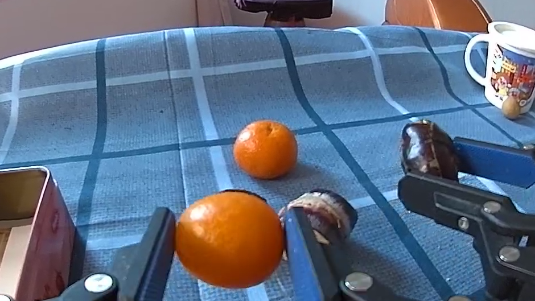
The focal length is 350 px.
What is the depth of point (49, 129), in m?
0.323
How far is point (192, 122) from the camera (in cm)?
33.5
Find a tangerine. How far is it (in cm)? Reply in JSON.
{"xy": [227, 236], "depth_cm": 10.9}
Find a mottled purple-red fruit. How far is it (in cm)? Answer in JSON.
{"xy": [427, 148], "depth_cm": 13.8}
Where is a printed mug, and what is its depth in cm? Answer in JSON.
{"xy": [518, 51], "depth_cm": 29.7}
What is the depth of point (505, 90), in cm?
33.5
